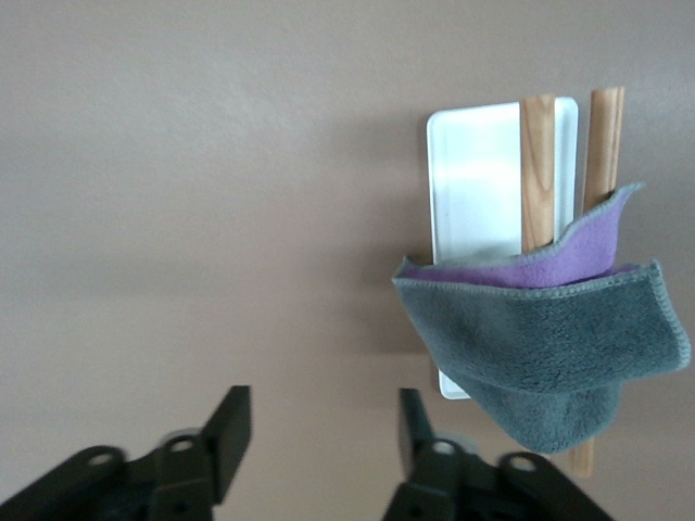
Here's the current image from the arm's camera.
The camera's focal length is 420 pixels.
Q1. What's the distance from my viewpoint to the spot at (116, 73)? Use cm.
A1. 30.8 centimetres

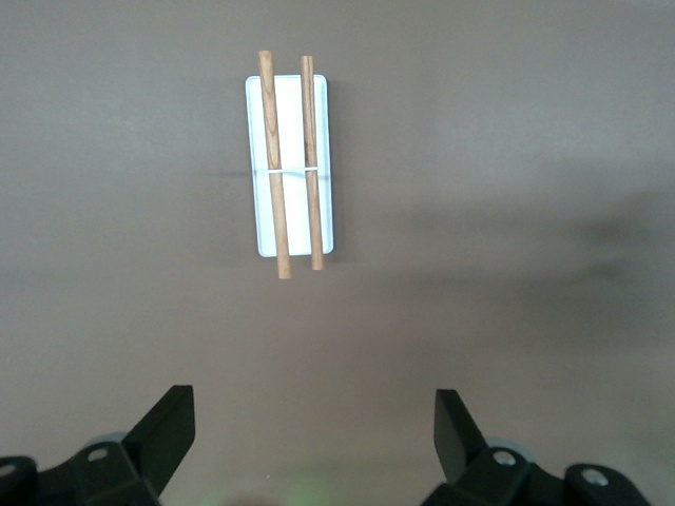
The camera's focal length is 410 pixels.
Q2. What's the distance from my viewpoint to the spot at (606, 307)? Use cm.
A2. 65.4 centimetres

